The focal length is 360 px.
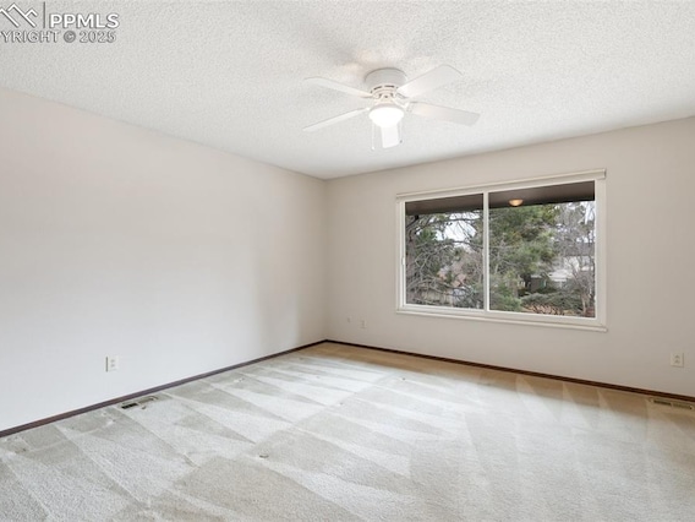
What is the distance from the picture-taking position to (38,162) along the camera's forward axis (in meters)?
2.68

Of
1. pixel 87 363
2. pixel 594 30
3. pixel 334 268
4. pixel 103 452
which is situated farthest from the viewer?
pixel 334 268

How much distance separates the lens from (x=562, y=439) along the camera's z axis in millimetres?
2372

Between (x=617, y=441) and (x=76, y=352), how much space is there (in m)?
3.92

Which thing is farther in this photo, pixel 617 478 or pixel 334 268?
pixel 334 268

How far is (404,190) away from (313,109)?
202 cm

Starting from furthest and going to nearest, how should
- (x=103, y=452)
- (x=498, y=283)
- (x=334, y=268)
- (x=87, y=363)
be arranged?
(x=334, y=268) → (x=498, y=283) → (x=87, y=363) → (x=103, y=452)

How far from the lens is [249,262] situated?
423cm

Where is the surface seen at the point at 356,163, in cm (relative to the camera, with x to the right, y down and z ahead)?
(12, -119, 443)

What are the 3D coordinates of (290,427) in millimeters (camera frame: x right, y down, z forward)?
(-405, 1192, 2610)

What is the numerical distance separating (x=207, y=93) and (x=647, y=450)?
12.3 feet

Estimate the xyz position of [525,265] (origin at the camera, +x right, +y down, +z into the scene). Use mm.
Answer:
(1913, 46, 3820)

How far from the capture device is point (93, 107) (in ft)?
9.36

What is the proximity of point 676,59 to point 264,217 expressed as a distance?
3.83 m

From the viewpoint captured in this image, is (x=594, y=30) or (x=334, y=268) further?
(x=334, y=268)

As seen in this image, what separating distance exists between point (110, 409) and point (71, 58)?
249cm

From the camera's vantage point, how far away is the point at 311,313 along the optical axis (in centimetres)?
510

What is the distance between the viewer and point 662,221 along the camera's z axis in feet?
10.0

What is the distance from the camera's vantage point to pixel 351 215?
200 inches

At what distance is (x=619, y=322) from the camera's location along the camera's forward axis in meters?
3.25

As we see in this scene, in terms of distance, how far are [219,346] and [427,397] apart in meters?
2.22

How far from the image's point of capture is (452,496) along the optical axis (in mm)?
1824

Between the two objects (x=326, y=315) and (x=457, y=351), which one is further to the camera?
(x=326, y=315)
